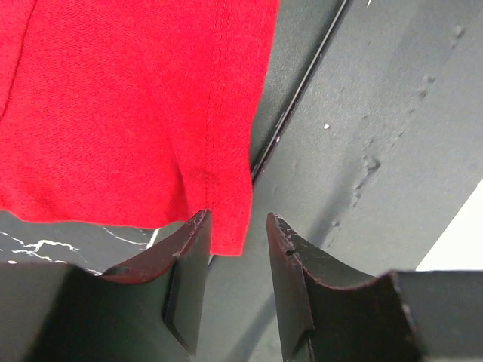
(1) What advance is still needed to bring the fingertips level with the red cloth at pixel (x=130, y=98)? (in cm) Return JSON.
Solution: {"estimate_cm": 6.6}
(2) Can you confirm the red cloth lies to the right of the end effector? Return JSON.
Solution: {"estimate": false}
